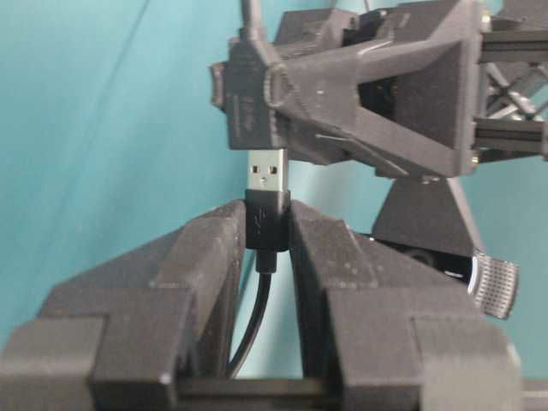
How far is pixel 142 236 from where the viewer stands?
1.238 ft

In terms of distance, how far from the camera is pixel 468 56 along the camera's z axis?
14.2 cm

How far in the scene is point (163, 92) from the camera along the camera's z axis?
354mm

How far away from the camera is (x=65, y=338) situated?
0.069 metres

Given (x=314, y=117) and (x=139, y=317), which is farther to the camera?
(x=314, y=117)

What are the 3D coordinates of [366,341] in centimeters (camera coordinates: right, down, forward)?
(1.2, 1.6, 7.0)

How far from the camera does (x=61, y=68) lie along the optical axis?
290 mm

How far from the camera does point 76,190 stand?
32.2cm

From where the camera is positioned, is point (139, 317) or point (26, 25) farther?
point (26, 25)

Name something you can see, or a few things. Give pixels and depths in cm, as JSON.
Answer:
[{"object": "USB", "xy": [267, 175], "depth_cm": 15.5}, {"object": "socket", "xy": [247, 110], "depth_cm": 12.0}]

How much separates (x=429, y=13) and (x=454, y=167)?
4.1 centimetres

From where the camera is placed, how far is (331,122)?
0.116 metres

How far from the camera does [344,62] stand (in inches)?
4.55

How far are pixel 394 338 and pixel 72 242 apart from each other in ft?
0.960

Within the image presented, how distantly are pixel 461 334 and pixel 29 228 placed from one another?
27.9 cm

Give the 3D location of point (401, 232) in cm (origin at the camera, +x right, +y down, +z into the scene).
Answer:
(6.2, 0.9, 26.5)

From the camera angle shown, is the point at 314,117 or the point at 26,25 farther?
the point at 26,25

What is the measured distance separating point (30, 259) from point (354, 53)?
25.1 centimetres
